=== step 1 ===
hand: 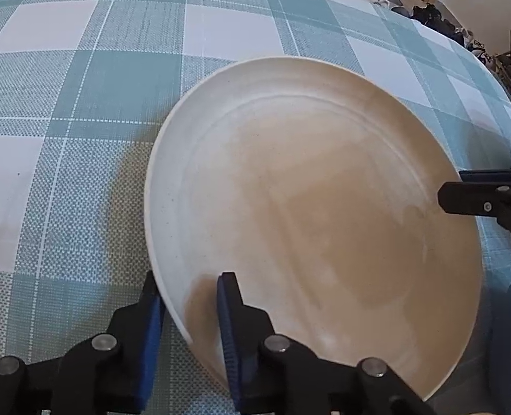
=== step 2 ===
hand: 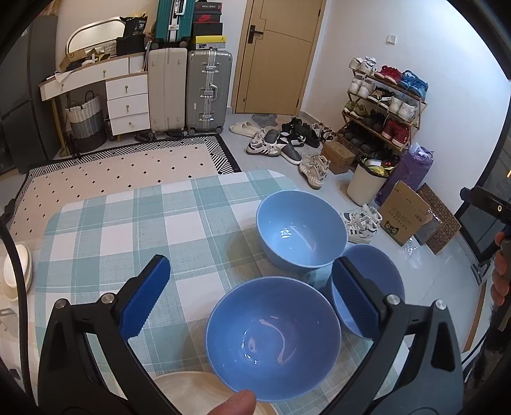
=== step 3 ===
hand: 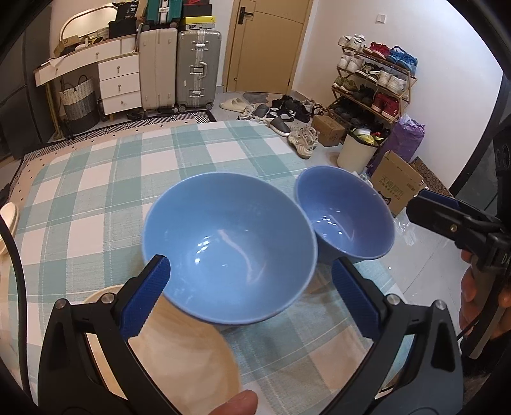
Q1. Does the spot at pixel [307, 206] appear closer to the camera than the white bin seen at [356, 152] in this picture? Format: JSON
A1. {"answer": true}

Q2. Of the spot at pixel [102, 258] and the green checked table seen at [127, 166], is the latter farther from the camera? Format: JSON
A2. {"answer": true}

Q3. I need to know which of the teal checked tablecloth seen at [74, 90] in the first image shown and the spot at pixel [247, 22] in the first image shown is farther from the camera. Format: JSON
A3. {"answer": "spot at pixel [247, 22] in the first image shown"}

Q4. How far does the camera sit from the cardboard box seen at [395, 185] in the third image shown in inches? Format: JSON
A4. {"answer_in": 47.6}

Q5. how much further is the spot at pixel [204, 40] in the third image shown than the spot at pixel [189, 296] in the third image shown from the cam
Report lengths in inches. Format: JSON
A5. {"answer_in": 45.9}

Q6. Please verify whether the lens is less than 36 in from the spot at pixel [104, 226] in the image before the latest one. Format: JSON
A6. {"answer": true}

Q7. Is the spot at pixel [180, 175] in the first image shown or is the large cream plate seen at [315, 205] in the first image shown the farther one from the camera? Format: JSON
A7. {"answer": "large cream plate seen at [315, 205] in the first image shown"}

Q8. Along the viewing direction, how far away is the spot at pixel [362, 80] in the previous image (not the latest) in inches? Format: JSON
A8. {"answer_in": 57.9}

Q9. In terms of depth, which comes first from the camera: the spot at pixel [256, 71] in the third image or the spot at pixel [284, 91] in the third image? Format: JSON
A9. {"answer": "spot at pixel [256, 71] in the third image"}

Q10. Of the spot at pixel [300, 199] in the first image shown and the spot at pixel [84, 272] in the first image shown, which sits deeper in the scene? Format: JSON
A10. {"answer": "spot at pixel [300, 199] in the first image shown"}

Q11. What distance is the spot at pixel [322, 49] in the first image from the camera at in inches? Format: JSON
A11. {"answer_in": 10.8}

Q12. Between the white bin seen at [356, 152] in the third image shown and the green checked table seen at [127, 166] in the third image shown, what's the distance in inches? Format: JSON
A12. {"answer_in": 60.8}

